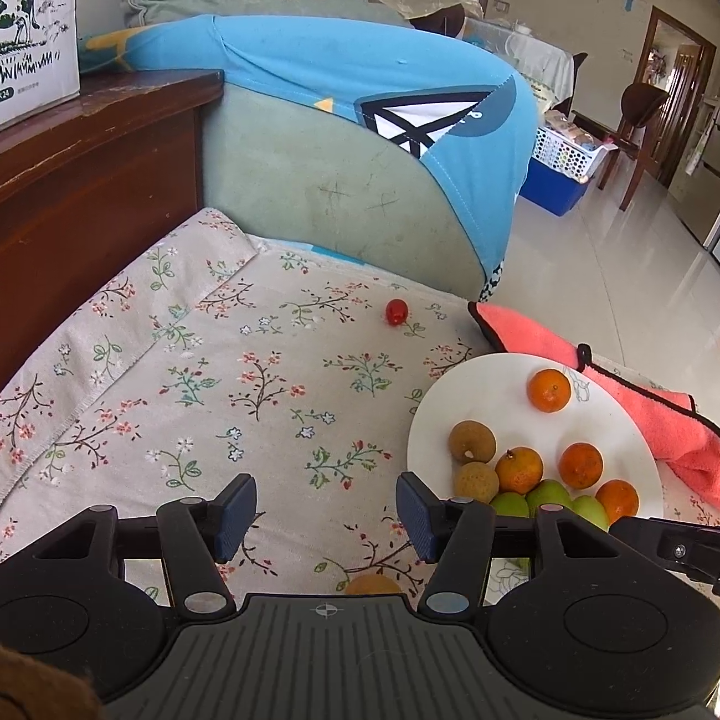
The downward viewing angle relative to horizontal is 44 deg.
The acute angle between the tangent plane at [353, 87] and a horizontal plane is 86 deg.
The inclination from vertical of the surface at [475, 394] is 75 deg.
